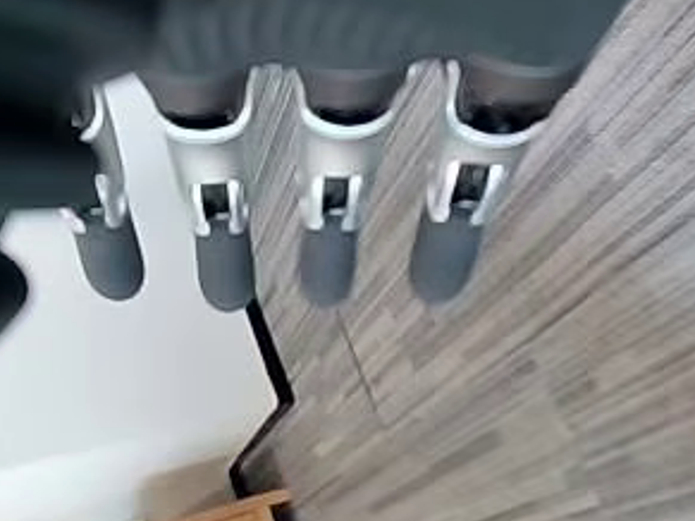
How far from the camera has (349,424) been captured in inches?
56.50

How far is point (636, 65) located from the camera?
890 mm

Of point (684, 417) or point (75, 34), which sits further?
point (684, 417)

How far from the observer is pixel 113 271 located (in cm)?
17.2

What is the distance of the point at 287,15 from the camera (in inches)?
3.12

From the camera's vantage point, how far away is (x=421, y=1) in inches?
3.22

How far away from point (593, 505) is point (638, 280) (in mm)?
284

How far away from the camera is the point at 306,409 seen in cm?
158.2

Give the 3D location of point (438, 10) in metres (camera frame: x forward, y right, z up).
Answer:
(0.084, 0.008, 0.024)

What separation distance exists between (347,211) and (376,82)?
35 millimetres

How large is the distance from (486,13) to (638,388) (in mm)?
887

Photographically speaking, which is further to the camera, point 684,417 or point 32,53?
point 684,417

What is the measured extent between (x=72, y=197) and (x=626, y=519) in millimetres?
969

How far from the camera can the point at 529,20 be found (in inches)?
3.48

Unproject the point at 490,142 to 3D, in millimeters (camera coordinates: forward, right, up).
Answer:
(126, 21, 17)

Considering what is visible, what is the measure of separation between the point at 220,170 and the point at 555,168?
0.89 m

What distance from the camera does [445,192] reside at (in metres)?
0.14

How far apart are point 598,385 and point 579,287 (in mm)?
120

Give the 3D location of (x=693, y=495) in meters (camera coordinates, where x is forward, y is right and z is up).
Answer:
(0.842, 0.373, -0.257)

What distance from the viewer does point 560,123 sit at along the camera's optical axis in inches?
38.48
